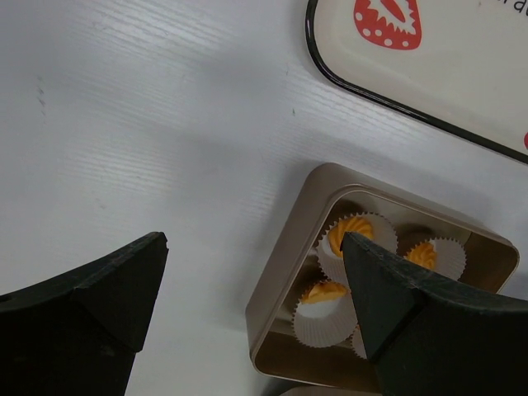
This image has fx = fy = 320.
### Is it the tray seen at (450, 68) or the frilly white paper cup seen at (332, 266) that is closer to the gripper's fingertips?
the frilly white paper cup

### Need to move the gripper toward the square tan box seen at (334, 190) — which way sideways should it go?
right

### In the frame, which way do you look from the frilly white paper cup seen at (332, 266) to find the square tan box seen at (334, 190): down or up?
up

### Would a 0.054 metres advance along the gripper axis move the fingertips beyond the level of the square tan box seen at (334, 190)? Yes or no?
no

